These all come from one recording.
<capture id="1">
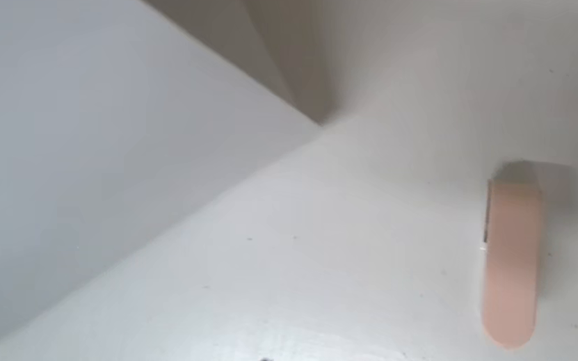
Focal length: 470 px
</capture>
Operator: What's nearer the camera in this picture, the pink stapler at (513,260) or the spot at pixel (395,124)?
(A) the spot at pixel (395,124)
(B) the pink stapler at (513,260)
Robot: (B) the pink stapler at (513,260)
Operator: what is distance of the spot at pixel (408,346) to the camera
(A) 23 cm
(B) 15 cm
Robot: (A) 23 cm
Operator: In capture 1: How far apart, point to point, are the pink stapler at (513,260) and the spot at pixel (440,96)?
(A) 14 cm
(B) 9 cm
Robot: (B) 9 cm
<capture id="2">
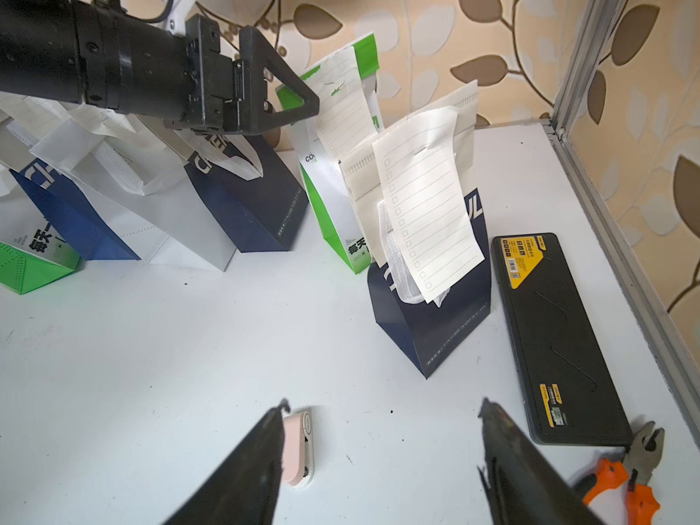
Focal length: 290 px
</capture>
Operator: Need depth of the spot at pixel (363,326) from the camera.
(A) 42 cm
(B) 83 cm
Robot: (A) 42 cm
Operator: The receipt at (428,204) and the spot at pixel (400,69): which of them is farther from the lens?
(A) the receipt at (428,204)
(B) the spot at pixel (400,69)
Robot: (B) the spot at pixel (400,69)
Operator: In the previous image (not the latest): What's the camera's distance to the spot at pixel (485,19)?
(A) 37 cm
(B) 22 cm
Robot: (B) 22 cm
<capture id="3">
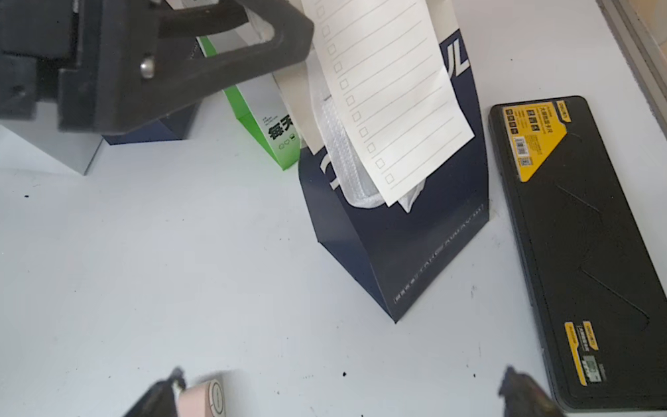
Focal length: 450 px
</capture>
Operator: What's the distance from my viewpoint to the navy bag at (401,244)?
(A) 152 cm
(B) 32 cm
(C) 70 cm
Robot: (B) 32 cm
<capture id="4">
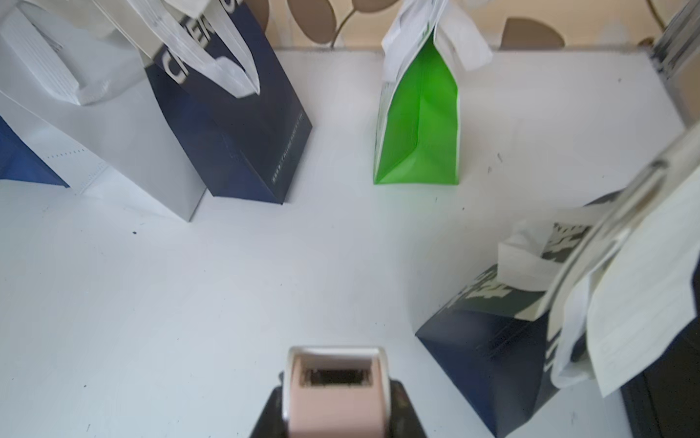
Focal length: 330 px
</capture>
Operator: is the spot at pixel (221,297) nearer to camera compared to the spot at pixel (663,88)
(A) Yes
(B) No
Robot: (A) Yes
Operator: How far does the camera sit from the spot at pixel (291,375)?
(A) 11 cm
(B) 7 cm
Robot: (B) 7 cm
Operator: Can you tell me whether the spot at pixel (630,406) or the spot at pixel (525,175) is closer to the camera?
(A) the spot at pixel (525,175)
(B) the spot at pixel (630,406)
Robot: (B) the spot at pixel (630,406)
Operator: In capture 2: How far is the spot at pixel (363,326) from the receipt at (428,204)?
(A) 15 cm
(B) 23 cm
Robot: (B) 23 cm
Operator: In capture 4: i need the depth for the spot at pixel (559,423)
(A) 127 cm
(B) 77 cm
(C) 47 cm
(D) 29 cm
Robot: (D) 29 cm
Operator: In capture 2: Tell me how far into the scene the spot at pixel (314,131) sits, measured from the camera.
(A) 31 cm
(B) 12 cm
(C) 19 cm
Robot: (A) 31 cm
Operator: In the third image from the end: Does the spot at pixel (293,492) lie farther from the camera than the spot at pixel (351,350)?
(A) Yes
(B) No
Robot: (B) No
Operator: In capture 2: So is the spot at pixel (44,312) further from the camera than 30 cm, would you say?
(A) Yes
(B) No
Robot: (A) Yes
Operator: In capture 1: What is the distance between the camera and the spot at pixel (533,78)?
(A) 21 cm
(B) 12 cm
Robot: (A) 21 cm
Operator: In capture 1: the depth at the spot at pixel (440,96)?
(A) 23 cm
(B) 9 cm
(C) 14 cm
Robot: (A) 23 cm
